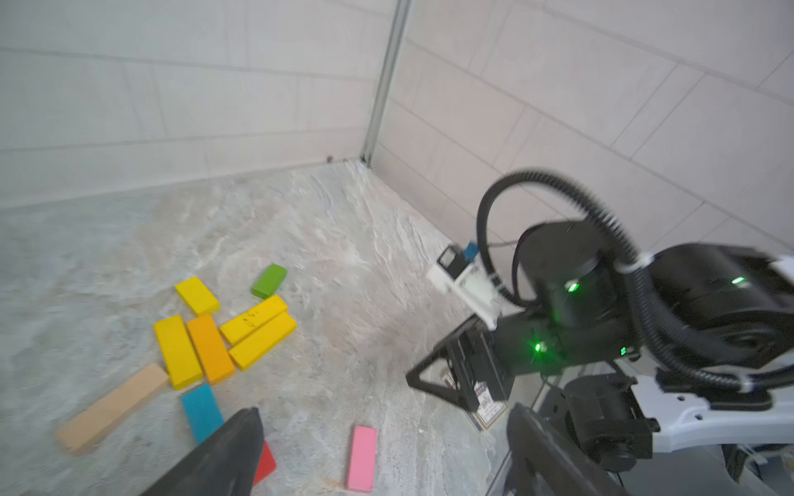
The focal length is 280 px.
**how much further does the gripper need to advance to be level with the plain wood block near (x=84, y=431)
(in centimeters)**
Approximately 10.7 cm

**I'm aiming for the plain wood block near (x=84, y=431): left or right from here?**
Left

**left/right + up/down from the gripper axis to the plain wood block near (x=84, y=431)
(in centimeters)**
29.4 cm left, then 17.1 cm down

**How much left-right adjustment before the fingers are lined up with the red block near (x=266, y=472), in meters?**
0.125 m left

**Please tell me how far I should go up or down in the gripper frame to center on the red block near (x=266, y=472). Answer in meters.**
0.227 m down

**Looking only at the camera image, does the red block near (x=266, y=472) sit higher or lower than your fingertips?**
Lower

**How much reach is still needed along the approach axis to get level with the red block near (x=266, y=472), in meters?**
Approximately 0.102 m

